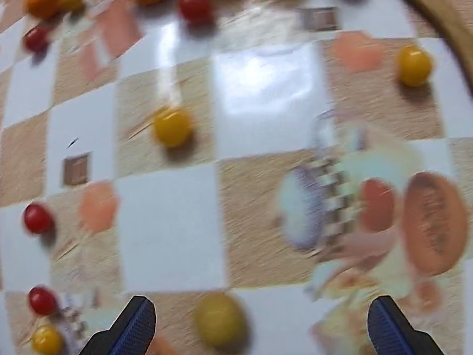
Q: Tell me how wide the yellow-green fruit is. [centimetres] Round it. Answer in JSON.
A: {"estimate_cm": 2}
